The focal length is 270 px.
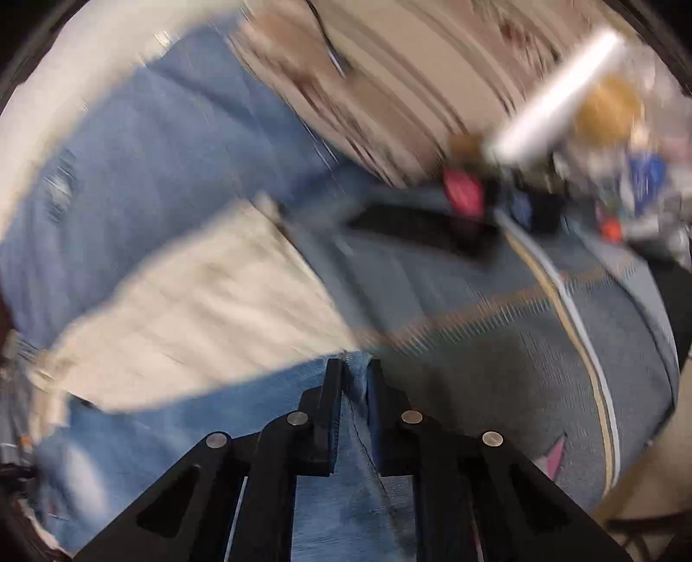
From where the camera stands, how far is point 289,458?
62mm

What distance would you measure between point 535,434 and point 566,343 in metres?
0.079

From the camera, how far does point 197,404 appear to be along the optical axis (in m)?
0.167

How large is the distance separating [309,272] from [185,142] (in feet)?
1.138

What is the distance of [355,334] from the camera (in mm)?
193

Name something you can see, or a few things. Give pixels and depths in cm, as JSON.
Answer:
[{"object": "cream quilt", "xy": [195, 311], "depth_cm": 25.2}]

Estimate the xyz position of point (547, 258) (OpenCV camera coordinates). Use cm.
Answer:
(18.7, -3.5, 20.1)

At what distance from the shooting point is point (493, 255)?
217mm

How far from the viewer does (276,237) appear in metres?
0.305

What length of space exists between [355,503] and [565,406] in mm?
152

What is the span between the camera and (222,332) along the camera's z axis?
223mm

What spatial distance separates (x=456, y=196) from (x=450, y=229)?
0.036 meters

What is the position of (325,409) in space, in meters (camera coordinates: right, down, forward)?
(-0.009, 0.040, 0.088)

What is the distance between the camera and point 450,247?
234mm

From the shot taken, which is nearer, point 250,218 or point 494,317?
point 494,317

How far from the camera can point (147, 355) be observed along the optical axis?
0.719 ft

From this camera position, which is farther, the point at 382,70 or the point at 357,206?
the point at 357,206

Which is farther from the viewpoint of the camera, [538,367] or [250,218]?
[250,218]
